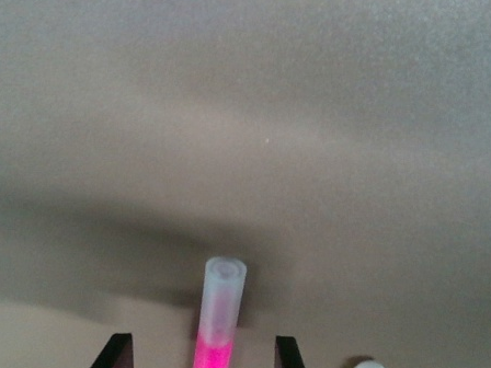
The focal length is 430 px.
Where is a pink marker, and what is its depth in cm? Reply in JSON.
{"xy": [224, 277], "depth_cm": 16.0}
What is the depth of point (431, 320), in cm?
17.8
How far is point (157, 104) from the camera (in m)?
0.136
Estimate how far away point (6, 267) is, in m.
0.172
